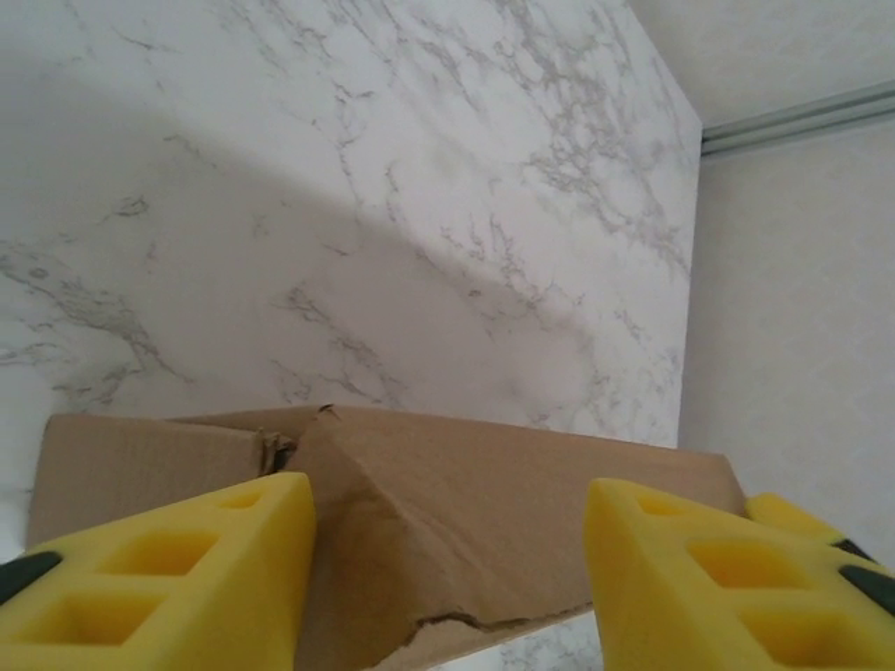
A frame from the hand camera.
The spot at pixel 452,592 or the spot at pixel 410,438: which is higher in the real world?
The spot at pixel 452,592

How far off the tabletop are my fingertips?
7.4 inches

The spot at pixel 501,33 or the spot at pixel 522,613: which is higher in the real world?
The spot at pixel 522,613

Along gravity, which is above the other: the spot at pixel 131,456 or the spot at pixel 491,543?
The spot at pixel 491,543

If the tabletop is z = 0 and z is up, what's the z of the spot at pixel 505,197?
0.0 inches

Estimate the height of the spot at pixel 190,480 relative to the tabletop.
4.6 inches

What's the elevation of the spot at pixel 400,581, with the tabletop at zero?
7.3 inches

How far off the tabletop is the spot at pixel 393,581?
7.2 inches

